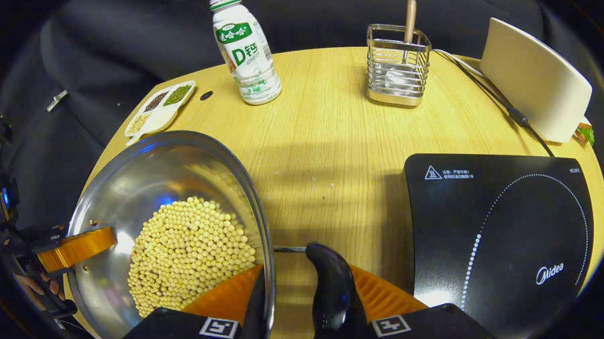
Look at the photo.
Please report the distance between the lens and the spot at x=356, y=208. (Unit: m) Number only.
0.197

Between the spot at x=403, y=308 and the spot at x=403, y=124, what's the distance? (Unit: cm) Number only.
23.5

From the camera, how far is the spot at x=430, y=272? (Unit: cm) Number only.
10.3

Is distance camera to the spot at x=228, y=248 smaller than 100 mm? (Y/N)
N

